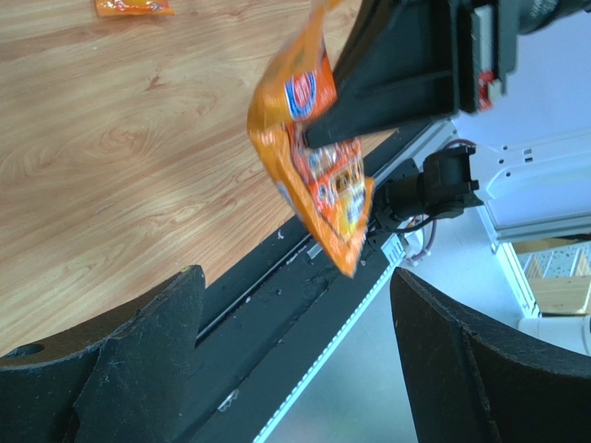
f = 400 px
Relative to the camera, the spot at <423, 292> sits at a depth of 113 millimeters.
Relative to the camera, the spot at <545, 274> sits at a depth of 1397 millimeters.
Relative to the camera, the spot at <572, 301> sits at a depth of 1142 millimeters.
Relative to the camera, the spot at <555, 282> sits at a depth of 1258 millimeters.
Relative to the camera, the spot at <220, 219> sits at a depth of 433 millimeters.
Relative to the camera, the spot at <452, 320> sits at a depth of 92 millimeters.
